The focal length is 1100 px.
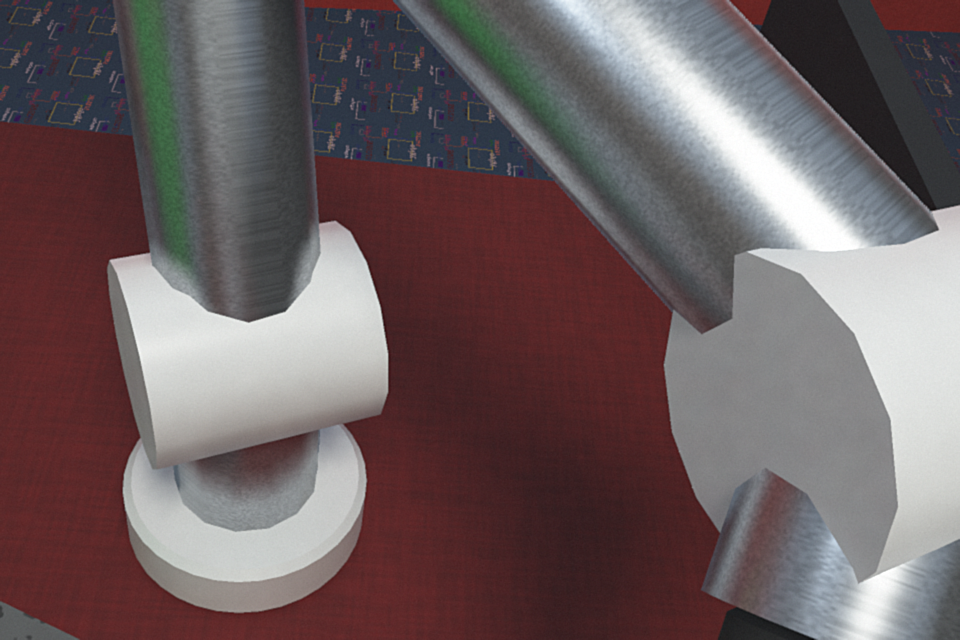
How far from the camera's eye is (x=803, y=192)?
0.877 ft

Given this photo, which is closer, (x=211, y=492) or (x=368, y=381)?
(x=368, y=381)

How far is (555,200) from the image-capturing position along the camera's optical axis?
772mm

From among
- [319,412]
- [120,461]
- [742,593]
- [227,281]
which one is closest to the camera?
[742,593]

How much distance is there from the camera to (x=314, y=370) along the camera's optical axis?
0.436 meters

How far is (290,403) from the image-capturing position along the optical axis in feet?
1.442

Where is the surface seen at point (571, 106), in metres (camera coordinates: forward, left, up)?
(0.283, -0.024, 0.055)

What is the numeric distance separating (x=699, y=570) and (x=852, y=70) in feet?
0.893

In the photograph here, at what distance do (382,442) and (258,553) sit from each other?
117 millimetres

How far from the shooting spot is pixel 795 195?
0.876ft

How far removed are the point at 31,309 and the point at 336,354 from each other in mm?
279

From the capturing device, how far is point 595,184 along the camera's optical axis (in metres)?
0.289

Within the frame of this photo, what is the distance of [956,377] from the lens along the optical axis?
0.796ft

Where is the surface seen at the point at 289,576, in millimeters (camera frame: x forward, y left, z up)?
(504, 87, -118)

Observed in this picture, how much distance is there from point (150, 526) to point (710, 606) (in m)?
0.278

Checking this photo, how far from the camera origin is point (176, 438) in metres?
0.424

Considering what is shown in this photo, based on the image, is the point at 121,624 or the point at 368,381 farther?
the point at 121,624

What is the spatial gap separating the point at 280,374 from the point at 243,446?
0.134 ft

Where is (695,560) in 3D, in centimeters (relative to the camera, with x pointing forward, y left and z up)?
(57.6, -11.3, -12.6)

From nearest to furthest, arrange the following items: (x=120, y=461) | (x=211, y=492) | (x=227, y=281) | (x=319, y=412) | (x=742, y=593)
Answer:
(x=742, y=593) → (x=227, y=281) → (x=319, y=412) → (x=211, y=492) → (x=120, y=461)

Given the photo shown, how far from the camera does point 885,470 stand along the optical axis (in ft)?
0.780

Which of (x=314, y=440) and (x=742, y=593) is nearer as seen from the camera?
(x=742, y=593)

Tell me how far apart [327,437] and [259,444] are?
9.0 centimetres
